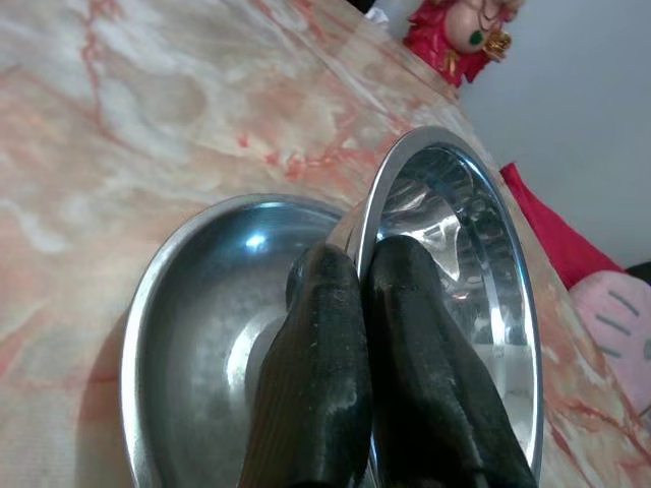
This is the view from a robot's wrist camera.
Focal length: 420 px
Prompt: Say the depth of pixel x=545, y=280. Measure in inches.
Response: about 19 inches

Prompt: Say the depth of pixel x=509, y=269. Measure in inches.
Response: about 8 inches

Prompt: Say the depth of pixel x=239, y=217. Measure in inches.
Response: about 7 inches

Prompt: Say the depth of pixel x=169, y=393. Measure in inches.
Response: about 5 inches

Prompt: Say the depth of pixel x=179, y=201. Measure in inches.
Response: about 8 inches

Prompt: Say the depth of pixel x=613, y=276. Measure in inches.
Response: about 31 inches

